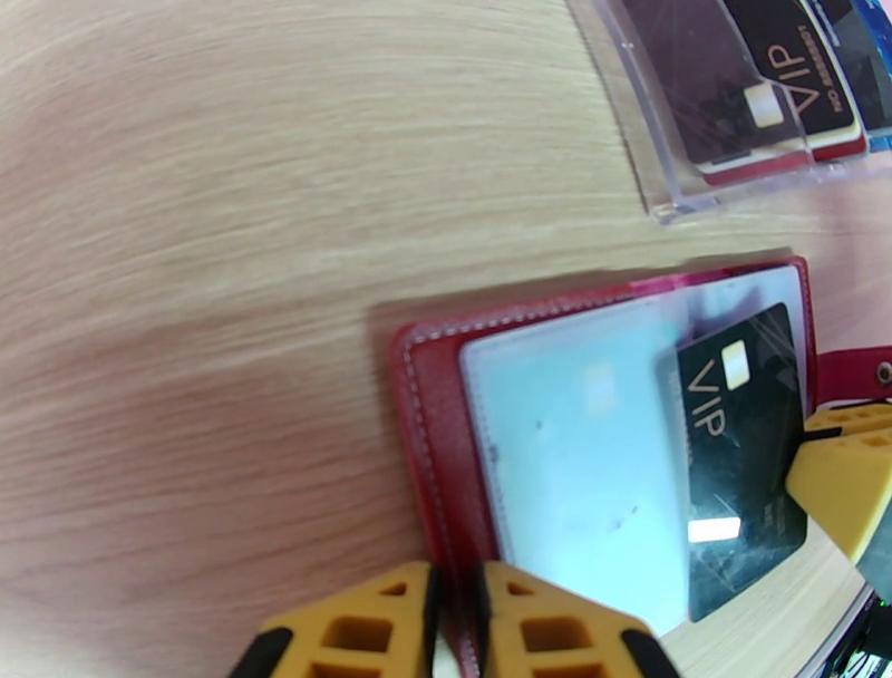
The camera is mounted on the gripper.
Suppose the frame were flipped horizontally; would the black VIP card located at x=742, y=398 then be rightward of the wallet?
=> no
An instruction says 'move ___ from the wallet to reach the black VIP card located at x=742, y=398' in the camera's view. Which word would make it wrong, right or left?
=> left
